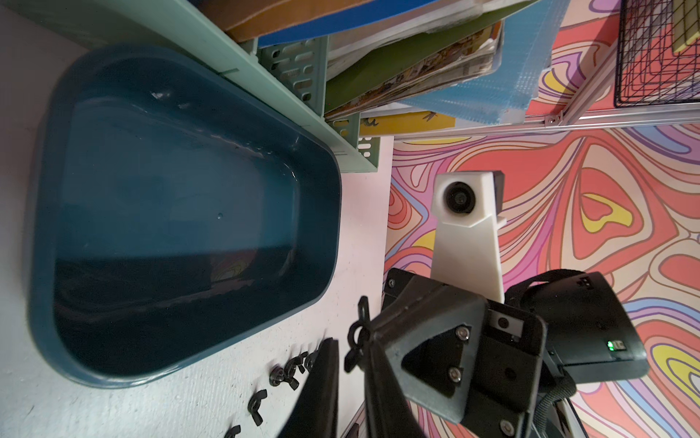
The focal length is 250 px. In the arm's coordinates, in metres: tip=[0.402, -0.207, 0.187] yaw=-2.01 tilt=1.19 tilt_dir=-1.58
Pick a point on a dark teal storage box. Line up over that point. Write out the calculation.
Dark teal storage box: at (183, 210)
Going straight down, the gripper lands at: (123, 289)
Error right in the image: about 0.041 m
Error up in the image: about 0.048 m
Image right, in the arm's axes = (cos(yaw), sin(yaw)) = (cos(-2.01), sin(-2.01)) = (-0.425, -0.905)
Image up, in the arm's axes = (-sin(yaw), cos(yaw)) = (0.905, -0.425)
Move = error right * image right + error up * image up = 0.041 * (-0.425, -0.905) + 0.048 * (0.905, -0.425) = (0.026, -0.058) m
Goal = tip + move = (0.402, -0.207) + (0.026, -0.058) = (0.428, -0.265) m
Length of the move = sqrt(0.026^2 + (-0.058)^2) = 0.064 m
Already lined up (within 0.02 m)? 0.064 >= 0.02, so no
